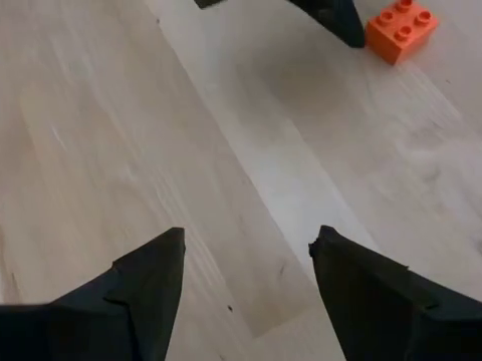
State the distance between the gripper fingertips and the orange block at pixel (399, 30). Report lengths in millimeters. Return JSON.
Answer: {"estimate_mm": 191}
